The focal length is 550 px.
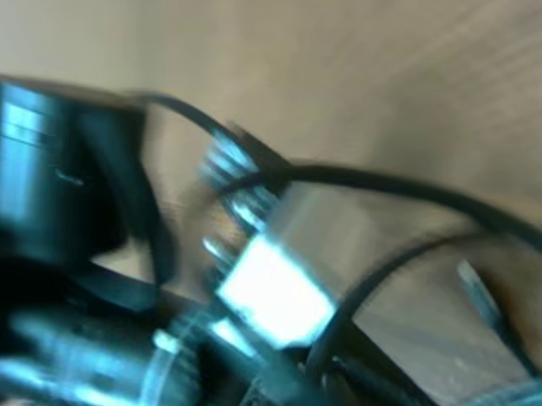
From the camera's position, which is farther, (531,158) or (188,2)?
(188,2)

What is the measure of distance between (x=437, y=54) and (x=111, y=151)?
0.575 feet

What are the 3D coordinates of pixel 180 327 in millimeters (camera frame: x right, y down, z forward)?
(-32, 44, 197)

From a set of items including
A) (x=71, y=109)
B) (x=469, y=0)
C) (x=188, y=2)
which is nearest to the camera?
(x=71, y=109)

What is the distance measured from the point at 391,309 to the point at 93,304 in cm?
17.0

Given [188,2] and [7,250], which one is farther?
[188,2]

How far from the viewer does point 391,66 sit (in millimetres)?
313

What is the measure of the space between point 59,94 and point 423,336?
208 mm

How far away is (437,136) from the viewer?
27.7 cm

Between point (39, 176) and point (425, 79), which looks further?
point (425, 79)

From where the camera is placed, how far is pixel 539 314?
8.57 inches

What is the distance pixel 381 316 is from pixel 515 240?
0.356 feet

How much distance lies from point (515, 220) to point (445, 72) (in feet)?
0.286

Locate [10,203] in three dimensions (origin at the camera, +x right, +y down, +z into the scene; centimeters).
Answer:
(-8.8, 0.0, 19.2)

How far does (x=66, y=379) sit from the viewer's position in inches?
7.76

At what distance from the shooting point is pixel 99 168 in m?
0.194

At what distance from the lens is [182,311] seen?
0.205 meters

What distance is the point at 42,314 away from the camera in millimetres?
206

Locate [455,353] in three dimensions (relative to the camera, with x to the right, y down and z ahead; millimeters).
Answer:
(91, 74, 261)

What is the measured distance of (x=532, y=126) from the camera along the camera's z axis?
8.74 inches

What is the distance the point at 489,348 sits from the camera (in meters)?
0.242

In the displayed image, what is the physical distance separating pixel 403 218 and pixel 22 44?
755 millimetres

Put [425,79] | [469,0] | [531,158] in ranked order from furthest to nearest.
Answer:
[425,79], [469,0], [531,158]
